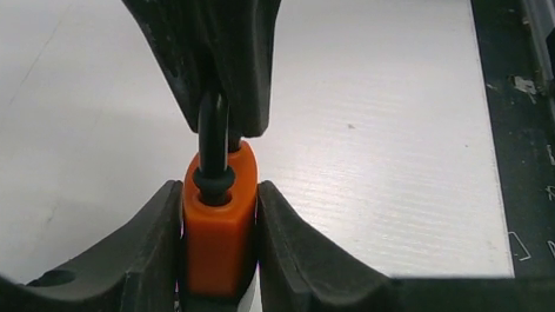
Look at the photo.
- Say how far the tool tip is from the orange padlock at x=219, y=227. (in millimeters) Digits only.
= 37
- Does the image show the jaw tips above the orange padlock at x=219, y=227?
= yes
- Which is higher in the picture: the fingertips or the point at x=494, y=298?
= the fingertips
